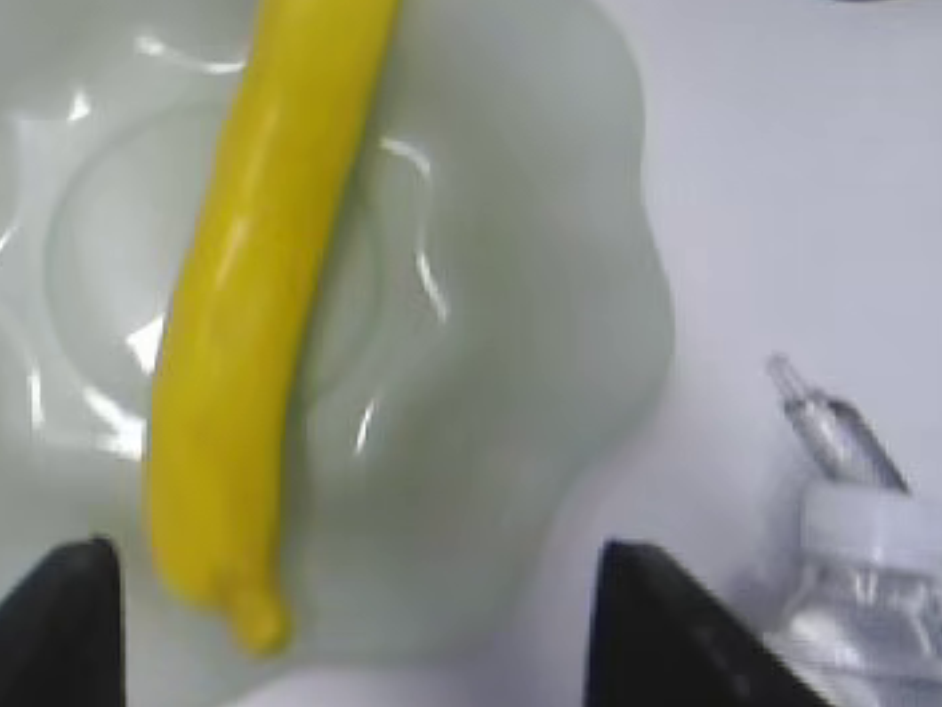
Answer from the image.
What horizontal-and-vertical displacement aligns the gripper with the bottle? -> Before approaching the bottle, the arm must first move 11.8 cm right and 10.9 cm down.
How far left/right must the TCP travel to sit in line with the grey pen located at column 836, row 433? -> The arm's lateral step to align the jaws with the grey pen located at column 836, row 433 is 12.9 cm right.
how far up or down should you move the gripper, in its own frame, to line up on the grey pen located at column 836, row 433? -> The up/down offset of the grey pen located at column 836, row 433 from the tool axis, in the gripper frame, is 8.7 cm down.
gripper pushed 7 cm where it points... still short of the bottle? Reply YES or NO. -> YES
